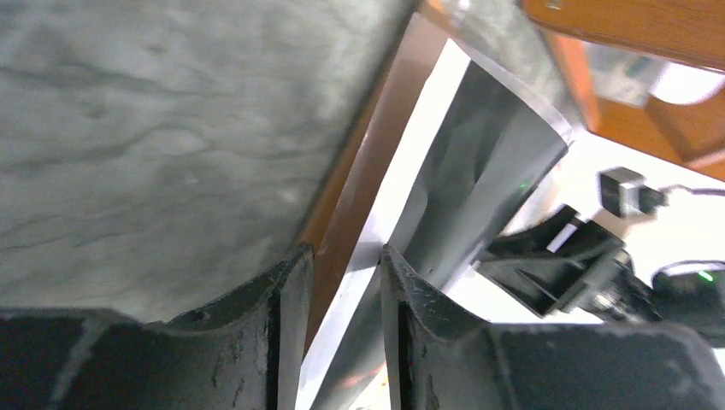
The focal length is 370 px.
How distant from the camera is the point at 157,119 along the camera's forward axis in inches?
3.78

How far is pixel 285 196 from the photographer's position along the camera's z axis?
148mm

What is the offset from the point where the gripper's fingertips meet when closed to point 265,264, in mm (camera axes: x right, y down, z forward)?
(-35, 7, 10)

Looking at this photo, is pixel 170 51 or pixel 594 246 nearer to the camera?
pixel 170 51

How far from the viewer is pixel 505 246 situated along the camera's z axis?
1.270ft

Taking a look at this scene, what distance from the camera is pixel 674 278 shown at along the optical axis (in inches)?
13.39

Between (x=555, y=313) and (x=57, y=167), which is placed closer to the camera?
(x=57, y=167)

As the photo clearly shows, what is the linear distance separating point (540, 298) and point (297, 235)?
11.37 inches

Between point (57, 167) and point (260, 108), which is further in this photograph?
point (260, 108)

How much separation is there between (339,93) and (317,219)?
0.188 ft

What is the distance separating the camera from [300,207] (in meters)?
0.158

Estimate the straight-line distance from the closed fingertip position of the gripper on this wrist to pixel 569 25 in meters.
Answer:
0.176

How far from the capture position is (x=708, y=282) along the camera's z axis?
316 millimetres

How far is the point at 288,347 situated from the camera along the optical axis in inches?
3.65

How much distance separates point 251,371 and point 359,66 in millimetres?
118

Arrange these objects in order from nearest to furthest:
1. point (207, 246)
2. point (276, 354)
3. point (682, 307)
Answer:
point (276, 354), point (207, 246), point (682, 307)

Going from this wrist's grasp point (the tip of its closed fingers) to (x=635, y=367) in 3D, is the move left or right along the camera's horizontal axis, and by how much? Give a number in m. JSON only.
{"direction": "right", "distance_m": 0.030}

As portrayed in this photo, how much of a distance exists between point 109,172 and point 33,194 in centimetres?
1.6

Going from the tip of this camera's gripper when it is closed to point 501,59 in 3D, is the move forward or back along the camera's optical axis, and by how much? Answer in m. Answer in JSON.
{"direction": "forward", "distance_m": 0.091}

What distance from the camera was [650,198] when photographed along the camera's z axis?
0.338 metres

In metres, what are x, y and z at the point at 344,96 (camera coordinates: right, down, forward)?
(-0.007, -0.044, 0.146)

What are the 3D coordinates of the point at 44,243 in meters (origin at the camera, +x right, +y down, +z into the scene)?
(-0.078, 0.009, 0.090)

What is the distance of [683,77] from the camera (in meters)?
0.515

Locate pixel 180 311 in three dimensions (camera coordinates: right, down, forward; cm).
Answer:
(-6.7, 3.8, 13.5)

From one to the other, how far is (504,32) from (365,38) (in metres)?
0.130

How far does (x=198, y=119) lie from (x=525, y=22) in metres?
0.227

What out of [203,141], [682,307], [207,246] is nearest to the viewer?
[203,141]
